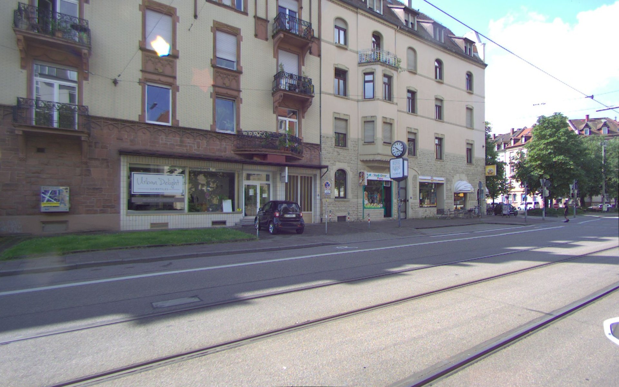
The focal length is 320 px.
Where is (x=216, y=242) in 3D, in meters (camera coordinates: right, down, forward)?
(-3.44, 1.61, 11.40)

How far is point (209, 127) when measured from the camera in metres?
17.2

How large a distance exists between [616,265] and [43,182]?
19435 mm

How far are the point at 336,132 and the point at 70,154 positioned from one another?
606 inches

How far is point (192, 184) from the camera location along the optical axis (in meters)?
22.0

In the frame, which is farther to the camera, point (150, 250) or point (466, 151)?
point (466, 151)

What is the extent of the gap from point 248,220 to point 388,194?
1228 cm

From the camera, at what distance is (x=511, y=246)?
1051 cm

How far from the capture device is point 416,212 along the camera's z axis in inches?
1061

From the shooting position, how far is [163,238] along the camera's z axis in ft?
35.9

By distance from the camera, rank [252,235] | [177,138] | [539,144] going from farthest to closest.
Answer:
[539,144]
[177,138]
[252,235]

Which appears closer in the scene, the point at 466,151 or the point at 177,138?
the point at 177,138

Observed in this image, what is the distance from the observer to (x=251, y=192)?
880 inches

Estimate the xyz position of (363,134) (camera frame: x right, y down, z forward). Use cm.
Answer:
(379, -432, 2322)

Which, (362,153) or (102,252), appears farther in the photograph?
(362,153)

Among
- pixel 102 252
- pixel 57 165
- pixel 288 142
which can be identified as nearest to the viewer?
pixel 102 252

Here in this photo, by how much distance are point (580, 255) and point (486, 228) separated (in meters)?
11.0

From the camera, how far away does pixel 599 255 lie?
8793 mm

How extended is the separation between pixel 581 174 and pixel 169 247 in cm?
5441

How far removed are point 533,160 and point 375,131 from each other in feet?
104

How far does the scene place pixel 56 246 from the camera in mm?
9132

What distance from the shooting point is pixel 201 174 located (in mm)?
22207

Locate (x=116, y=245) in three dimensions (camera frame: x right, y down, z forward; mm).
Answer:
(-6107, 1491, 9900)
